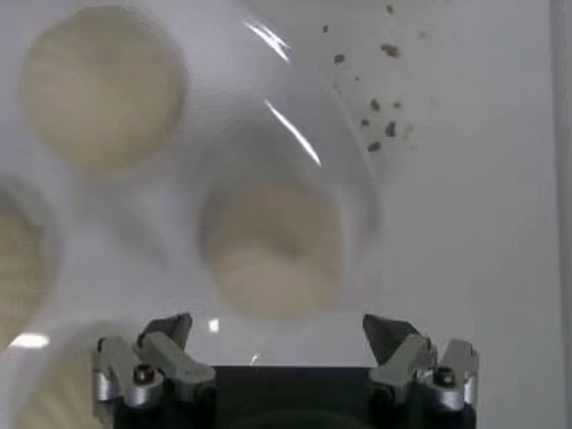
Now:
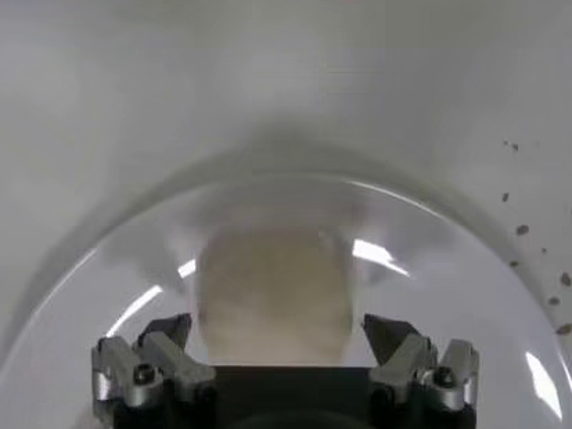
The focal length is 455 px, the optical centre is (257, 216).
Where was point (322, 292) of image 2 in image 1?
[151, 98]
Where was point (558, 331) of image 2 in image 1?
[369, 148]
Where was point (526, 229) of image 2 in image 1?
[343, 57]
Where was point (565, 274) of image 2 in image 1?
[374, 100]
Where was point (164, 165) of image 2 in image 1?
out of view
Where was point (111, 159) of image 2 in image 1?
out of view
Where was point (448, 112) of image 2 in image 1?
out of view
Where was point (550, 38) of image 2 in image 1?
out of view
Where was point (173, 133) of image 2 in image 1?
out of view
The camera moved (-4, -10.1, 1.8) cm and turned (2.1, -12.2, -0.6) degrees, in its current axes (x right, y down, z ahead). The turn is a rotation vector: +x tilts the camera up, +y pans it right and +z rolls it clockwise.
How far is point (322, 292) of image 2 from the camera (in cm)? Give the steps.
In image 1: (151, 98)
Lens distortion: small
With the camera's turn undone = (151, 98) rotated by (-2.1, 12.2, 0.6) degrees = (251, 118)
Shift in y = 118 - 292 = -174 px
Pixels from centre = 118 - 216 = -98 px
Depth = (focal length * move down - pixels from centre * move ahead) / shift = (455 * (-10.1) - (-98) * 1.8) / (-174) = (-4595.5 - (-176.4)) / (-174) = -4419.1 / (-174) = 25.4 cm
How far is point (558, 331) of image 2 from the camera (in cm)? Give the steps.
In image 1: (369, 148)
Lens distortion: small
With the camera's turn undone = (369, 148) rotated by (-2.1, 12.2, 0.6) degrees = (479, 162)
Shift in y = 162 - 331 = -169 px
Pixels from centre = 162 - 216 = -54 px
Depth = (focal length * move down - pixels from centre * move ahead) / shift = (455 * (-10.1) - (-54) * 1.8) / (-169) = (-4595.5 - (-97.2)) / (-169) = -4498.3 / (-169) = 26.6 cm
